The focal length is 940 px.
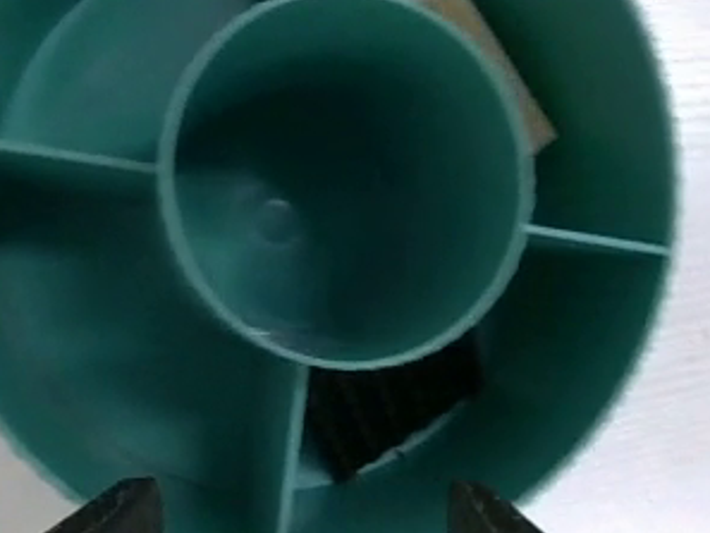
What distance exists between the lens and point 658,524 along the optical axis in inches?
11.69

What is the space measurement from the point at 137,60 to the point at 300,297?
0.228 feet

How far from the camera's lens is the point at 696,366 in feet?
0.987

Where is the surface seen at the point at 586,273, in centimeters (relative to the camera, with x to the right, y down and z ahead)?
(5.3, 0.2, 21.6)

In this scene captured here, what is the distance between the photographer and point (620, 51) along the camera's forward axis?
0.649ft

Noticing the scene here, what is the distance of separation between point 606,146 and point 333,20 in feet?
0.235

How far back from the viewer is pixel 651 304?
0.193m

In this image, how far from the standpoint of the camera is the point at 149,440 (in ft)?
0.777

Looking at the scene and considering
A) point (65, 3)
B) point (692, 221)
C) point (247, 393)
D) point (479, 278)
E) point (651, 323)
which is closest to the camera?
point (479, 278)

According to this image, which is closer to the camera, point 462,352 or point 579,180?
point 579,180

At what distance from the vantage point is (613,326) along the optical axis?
8.01 inches

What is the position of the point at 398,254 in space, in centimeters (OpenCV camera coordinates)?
(1.0, -0.2, 22.5)

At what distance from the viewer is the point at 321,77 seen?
20.5 cm

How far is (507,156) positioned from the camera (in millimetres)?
163

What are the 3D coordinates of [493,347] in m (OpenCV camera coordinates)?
(0.037, 0.022, 0.250)

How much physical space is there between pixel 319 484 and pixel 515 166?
4.69 inches

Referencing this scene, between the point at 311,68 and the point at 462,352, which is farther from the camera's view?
the point at 462,352

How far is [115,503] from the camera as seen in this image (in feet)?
0.420

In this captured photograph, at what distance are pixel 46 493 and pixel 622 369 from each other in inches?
6.35

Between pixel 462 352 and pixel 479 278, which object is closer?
pixel 479 278

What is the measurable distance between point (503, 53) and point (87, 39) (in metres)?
0.097

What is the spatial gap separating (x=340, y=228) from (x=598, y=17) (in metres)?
0.079

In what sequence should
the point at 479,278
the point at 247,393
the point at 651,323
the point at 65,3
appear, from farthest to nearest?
the point at 247,393, the point at 65,3, the point at 651,323, the point at 479,278
